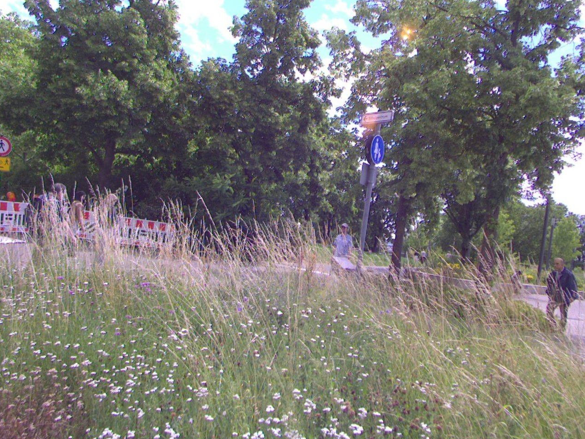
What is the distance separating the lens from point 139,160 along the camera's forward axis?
1960 cm

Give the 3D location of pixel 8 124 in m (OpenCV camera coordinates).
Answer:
(-9.92, -3.18, 16.15)

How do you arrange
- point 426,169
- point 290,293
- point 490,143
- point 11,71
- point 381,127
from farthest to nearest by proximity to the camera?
1. point 11,71
2. point 490,143
3. point 426,169
4. point 381,127
5. point 290,293

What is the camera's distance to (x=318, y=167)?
1909 centimetres

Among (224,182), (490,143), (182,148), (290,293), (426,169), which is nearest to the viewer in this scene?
(290,293)

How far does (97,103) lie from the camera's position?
14.8 meters

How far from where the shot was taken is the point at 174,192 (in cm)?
1705

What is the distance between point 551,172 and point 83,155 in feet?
56.5

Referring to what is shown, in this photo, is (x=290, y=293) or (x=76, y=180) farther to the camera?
(x=76, y=180)

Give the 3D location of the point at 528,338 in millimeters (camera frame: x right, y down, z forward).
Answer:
(2334, 1132, 4394)

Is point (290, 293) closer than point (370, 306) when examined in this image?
No

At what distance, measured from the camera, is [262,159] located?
18205mm

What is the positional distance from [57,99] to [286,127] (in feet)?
29.1

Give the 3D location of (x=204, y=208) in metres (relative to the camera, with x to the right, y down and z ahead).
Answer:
(-3.39, -0.41, 17.72)

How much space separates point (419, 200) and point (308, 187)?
5.98 m

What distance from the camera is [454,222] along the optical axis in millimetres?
27873

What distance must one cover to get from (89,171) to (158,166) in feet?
9.87

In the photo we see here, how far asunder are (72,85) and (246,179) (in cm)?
708

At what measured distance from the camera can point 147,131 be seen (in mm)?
16672

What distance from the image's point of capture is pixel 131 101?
1535cm

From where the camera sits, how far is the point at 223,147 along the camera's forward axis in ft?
54.8

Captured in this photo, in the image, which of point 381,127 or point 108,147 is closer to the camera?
point 381,127

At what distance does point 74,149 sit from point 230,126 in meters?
8.12
